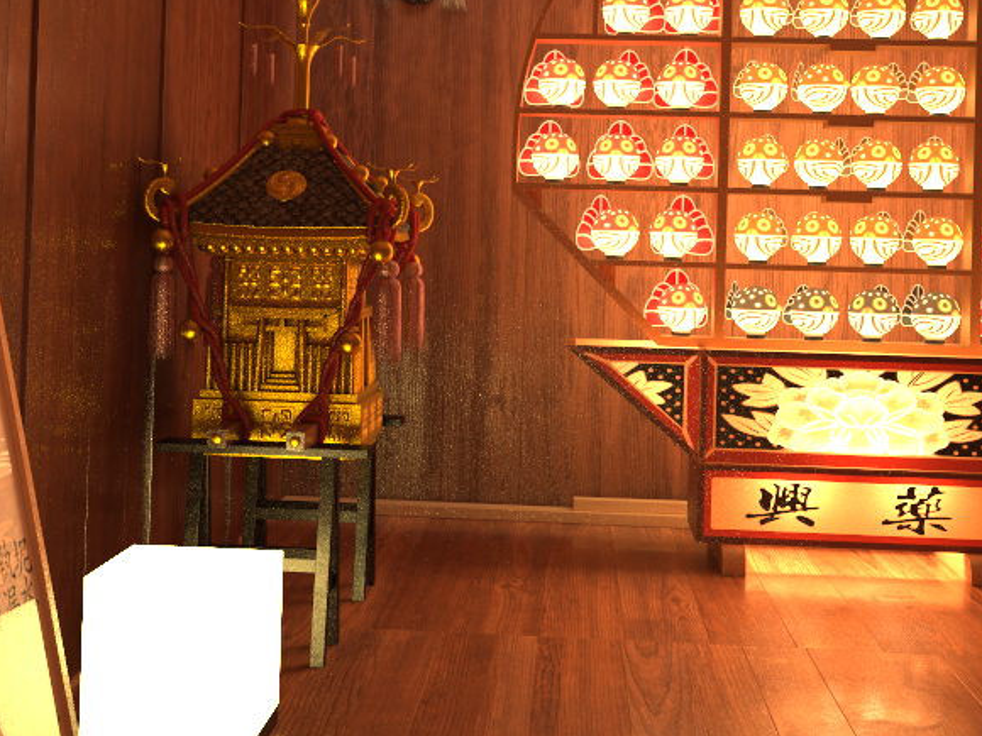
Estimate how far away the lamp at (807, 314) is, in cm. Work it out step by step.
Edge pixels: (790, 295), (834, 326)
True span: about 15.6 cm
Span in pixels = sqrt((834 - 790)^2 + (326 - 295)^2) = 54 px
Focal length: about 1500 px
Depth = focal length * true span / span in pixels = 1500 * 15.6 / 54 = 433.3 cm
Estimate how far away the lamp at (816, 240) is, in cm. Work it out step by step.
Edge pixels: (799, 253), (834, 218)
True span: about 14.5 cm
Span in pixels = sqrt((834 - 799)^2 + (253 - 218)^2) = 49 px
Depth = focal length * true span / span in pixels = 1500 * 14.5 / 49 = 443.9 cm
